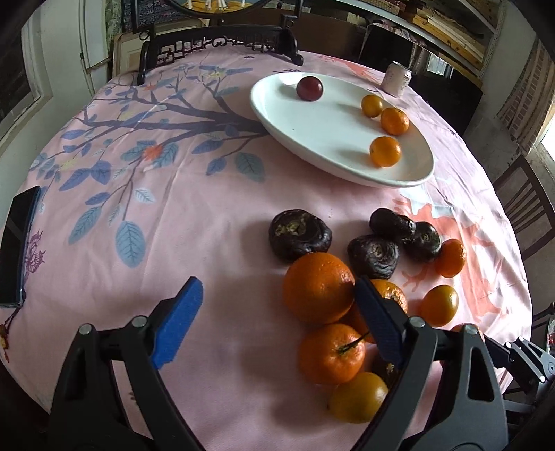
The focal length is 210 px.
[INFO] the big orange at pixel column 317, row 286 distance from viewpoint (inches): 4.4
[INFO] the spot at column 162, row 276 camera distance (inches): 5.2
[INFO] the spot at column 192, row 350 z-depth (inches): 4.3
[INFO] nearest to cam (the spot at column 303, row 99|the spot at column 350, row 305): spot at column 350, row 305
